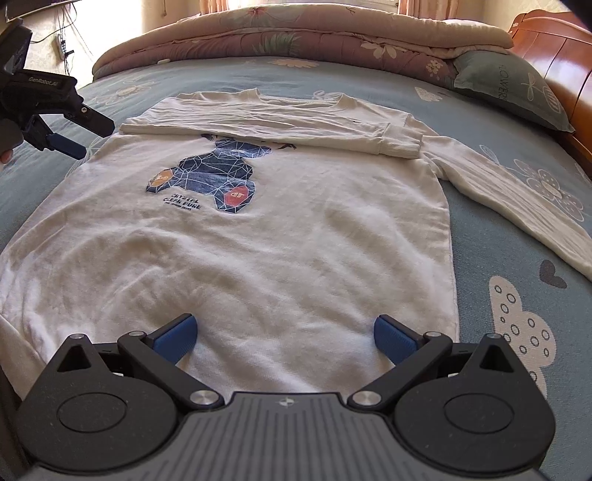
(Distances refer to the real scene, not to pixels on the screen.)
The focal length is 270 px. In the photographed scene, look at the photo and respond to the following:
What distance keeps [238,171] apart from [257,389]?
191 mm

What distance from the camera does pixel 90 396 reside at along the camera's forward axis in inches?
1.84

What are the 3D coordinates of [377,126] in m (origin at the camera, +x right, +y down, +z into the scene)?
(0.118, -0.164, 0.314)

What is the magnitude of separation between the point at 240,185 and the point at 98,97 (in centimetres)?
72.1

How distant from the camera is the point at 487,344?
0.227 feet

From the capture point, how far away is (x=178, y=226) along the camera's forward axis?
0.640 feet

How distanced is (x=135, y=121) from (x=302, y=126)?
0.822ft

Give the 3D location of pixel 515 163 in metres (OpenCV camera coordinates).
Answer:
(0.382, -0.151, 0.321)

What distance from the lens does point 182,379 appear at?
0.063m

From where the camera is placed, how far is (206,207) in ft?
0.684

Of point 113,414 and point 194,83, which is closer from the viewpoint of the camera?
point 113,414

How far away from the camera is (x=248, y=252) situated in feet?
0.595

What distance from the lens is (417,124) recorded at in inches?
13.26

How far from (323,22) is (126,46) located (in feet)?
3.167

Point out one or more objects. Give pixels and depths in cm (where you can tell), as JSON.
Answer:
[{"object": "white shirt", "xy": [259, 252], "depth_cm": 18.2}, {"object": "bed", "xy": [481, 237], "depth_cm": 19.8}, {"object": "headboard", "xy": [562, 56]}]

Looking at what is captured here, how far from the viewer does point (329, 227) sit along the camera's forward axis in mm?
198

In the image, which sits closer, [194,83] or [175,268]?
[175,268]

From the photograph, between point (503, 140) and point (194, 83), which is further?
point (194, 83)
